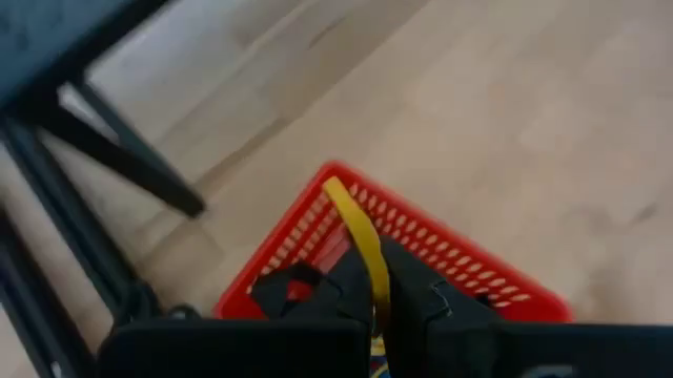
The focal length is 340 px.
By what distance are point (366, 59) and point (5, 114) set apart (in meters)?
0.246

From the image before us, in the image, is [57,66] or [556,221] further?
[556,221]

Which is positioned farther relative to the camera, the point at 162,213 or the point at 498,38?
the point at 498,38

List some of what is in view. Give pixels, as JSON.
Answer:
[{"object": "yellow rubber band", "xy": [366, 235]}]

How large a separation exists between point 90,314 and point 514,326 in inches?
11.92

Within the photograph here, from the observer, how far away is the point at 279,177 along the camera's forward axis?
0.888ft

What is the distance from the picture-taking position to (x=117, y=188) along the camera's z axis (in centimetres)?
28.2

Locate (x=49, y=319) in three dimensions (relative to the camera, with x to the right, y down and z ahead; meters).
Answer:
(-0.202, 0.089, 0.235)

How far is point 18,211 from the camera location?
0.283 m

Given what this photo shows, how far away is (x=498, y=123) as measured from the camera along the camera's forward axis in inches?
10.52

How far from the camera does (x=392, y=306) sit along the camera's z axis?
8.0cm

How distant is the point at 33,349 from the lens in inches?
8.87

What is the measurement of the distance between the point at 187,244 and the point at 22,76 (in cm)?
15.8

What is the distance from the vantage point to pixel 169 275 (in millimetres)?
253

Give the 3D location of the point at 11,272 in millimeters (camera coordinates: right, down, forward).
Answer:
(-240, 59, 247)

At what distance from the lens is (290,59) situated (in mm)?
309

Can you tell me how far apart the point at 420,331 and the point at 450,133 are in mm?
231

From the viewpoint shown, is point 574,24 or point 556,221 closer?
point 556,221
